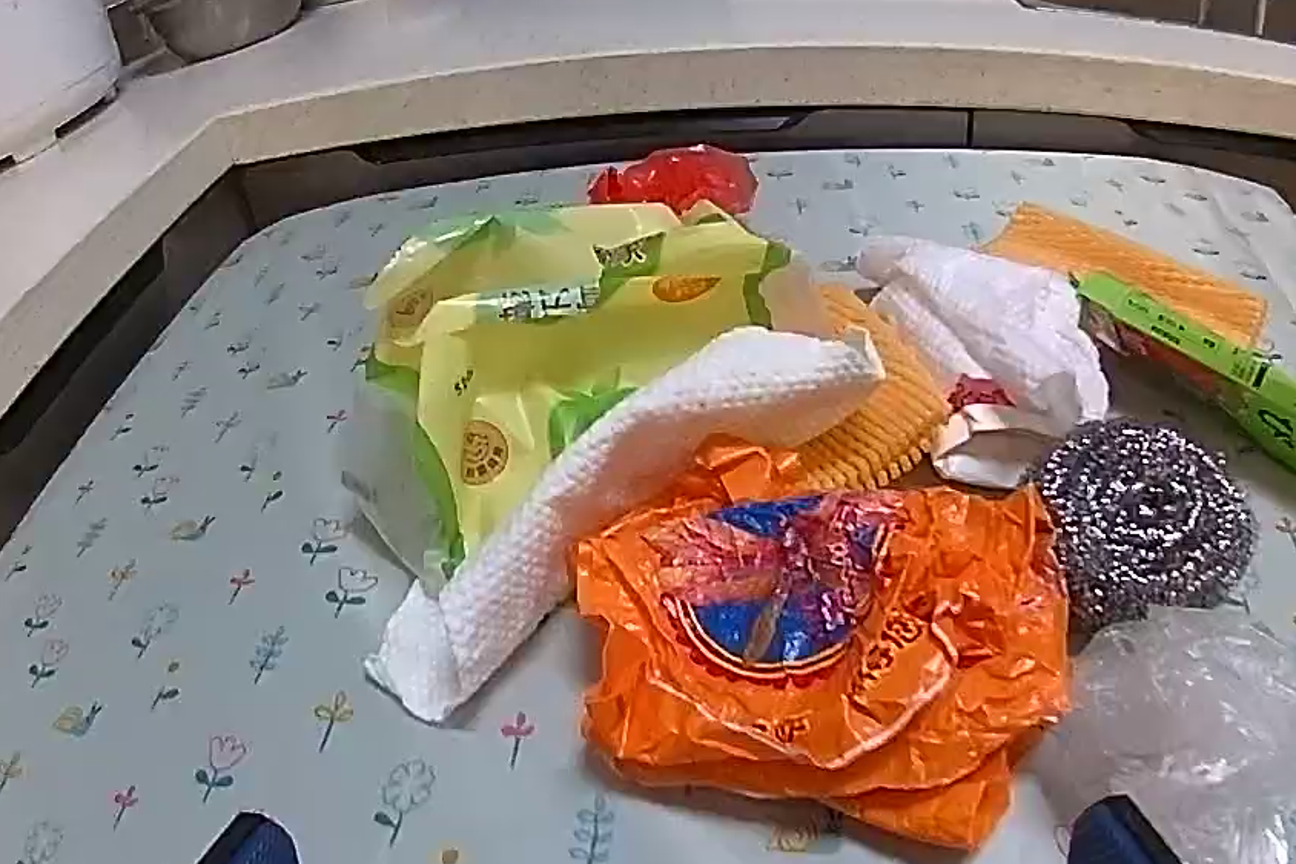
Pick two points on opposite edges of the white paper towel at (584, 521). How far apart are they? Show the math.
True span ≈ 17.3 cm
Edges: (377, 680), (829, 336)
Span in pixels = √((829 - 377)² + (680 - 336)²) = 568 px
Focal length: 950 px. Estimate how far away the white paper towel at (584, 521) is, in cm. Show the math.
Distance = focal length · true span / span in pixels = 950 · 17.3 / 568 = 28.9 cm
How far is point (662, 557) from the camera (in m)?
0.270
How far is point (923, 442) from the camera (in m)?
0.300
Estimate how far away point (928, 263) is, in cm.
33.0
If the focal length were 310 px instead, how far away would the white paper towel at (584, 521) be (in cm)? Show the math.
Distance = focal length · true span / span in pixels = 310 · 17.3 / 568 = 9.4 cm
